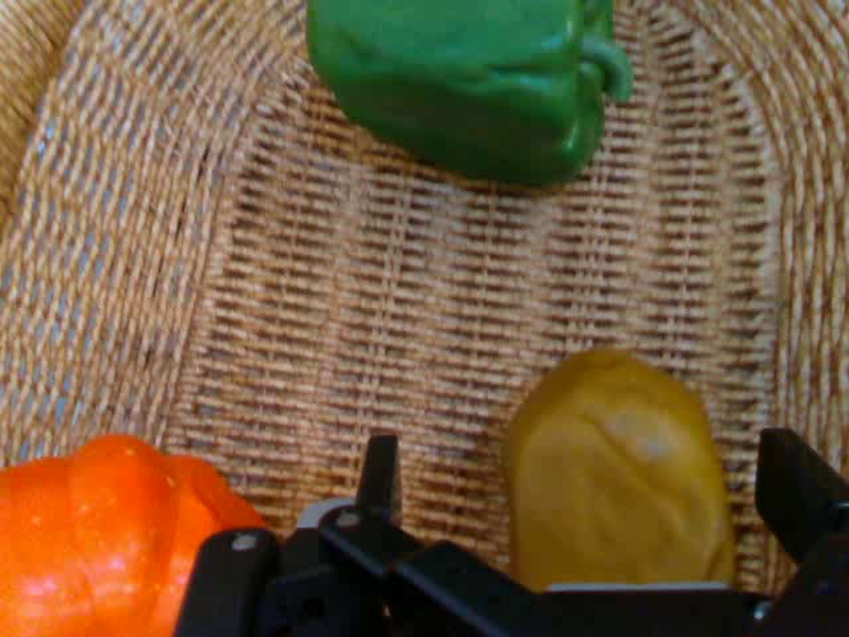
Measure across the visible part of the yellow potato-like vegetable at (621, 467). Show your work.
True span ≈ 4.7 cm
Edge pixels: (504, 472), (721, 464)
Apparent span = √((721 − 504)² + (472 − 464)²) = 217 px
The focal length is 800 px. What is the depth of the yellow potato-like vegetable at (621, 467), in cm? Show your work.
Distance from the camera = focal length × true span ÷ apparent span = 800 × 4.7 ÷ 217 = 17.3 cm
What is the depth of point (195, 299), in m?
0.252
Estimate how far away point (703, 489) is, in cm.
17.1
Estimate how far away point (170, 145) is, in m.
0.252
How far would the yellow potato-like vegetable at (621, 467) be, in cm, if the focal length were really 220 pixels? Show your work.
Distance from the camera = focal length × true span ÷ apparent span = 220 × 4.7 ÷ 217 = 4.8 cm
